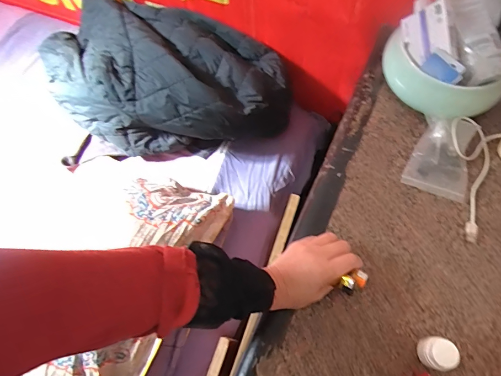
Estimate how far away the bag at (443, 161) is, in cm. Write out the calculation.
Edges: (458, 120), (437, 196)
Real size ≈ 12.9 cm
Apparent size = √((458 − 437)² + (196 − 120)²) = 79 px
Focal length ≈ 340 px
Depth = focal length × real size / apparent size = 340 × 12.9 / 79 = 55.5 cm
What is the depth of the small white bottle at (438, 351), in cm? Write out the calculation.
Edges: (417, 354), (460, 354)
Real size ≈ 5.4 cm
Apparent size = 460 − 417 = 43 px
Depth = focal length × real size / apparent size = 340 × 5.4 / 43 = 42.7 cm
